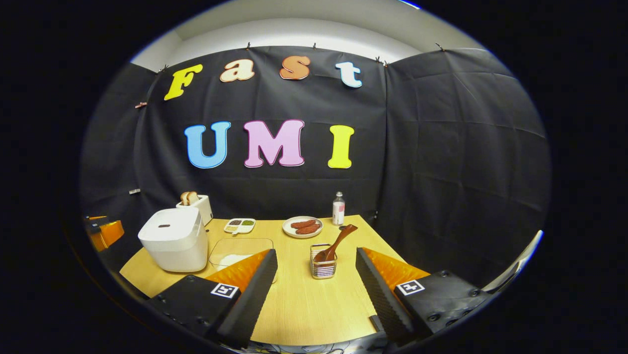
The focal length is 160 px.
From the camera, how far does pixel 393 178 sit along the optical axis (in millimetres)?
996

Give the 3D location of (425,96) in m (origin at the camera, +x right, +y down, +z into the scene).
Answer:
(0.695, -0.575, 0.692)

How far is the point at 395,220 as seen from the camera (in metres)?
0.952

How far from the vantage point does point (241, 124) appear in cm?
85.1

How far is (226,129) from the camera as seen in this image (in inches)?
32.53

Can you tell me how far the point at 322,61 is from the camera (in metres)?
0.876

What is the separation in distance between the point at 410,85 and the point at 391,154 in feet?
1.978

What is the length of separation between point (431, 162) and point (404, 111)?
0.439 meters

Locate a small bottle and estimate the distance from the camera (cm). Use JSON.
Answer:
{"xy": [339, 208], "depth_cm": 77.8}

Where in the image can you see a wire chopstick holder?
[323,266]

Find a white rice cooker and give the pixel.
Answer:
(172, 239)

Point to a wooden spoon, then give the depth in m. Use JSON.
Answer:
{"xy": [337, 240], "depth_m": 0.423}

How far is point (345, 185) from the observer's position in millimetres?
1050

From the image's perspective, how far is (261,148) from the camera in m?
0.905

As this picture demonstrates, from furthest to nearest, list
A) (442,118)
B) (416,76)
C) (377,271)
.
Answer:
(416,76) > (442,118) > (377,271)

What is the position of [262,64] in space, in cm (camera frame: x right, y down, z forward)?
(-34.6, -86.4, 78.5)

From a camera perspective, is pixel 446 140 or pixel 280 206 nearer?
pixel 446 140

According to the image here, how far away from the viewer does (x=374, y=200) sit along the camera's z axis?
1.124 metres

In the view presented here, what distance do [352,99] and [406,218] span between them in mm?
972

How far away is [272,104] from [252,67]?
37.8cm

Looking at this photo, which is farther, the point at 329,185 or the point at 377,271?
the point at 329,185
